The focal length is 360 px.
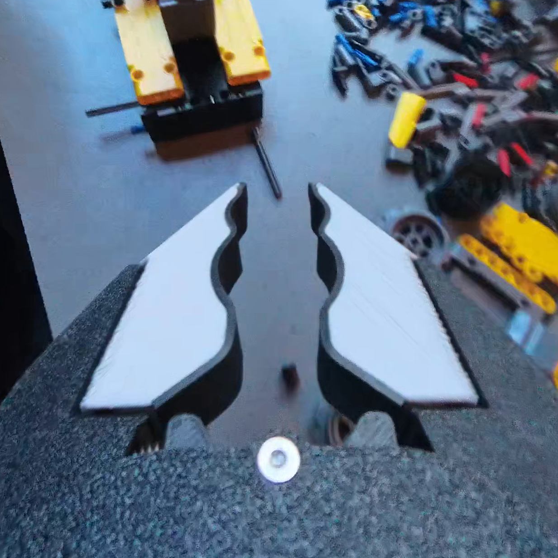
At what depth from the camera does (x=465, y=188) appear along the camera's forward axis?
192mm

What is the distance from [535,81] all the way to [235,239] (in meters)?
0.239

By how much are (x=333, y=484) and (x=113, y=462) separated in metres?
0.033

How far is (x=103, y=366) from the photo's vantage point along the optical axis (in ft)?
0.236

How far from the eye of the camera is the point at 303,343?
188mm

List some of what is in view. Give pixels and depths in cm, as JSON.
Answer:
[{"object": "yellow model", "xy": [184, 26], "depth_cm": 15.7}, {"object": "tiny black pin", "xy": [290, 374], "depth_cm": 18.1}, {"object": "thin black rod", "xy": [266, 163], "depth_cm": 19.6}]

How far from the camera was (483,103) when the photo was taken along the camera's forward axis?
8.39 inches

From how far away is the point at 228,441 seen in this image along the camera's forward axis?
180 mm

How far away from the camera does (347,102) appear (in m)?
0.209

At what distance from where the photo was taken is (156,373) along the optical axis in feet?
0.233

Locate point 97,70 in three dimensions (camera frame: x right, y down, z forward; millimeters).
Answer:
(-109, -127, 203)

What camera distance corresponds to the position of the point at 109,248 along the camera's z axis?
189mm

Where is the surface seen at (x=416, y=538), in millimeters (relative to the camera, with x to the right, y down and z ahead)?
(17, 31, 50)
